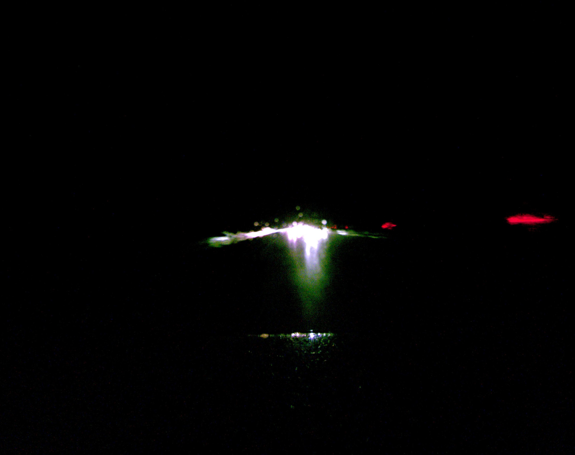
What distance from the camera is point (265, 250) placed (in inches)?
590

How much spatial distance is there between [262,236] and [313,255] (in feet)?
79.0

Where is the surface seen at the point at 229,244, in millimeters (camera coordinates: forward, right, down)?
(16561, -4873, 1229)

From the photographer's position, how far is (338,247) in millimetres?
15615

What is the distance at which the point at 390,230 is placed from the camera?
22.6m

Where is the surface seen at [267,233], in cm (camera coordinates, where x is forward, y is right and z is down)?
(4514, -468, 80)

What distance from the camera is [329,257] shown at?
10.6 metres

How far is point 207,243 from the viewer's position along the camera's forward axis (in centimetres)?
1265

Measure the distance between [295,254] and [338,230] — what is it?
1478 inches

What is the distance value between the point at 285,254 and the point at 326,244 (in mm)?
6285

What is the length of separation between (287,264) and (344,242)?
1184 cm

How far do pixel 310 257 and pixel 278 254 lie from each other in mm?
2458

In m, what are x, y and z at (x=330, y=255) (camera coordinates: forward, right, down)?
(11.43, 2.35, 1.45)

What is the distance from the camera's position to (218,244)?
1419 cm

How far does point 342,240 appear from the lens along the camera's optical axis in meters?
22.9

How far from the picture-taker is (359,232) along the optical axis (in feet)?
108

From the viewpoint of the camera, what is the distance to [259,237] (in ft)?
108
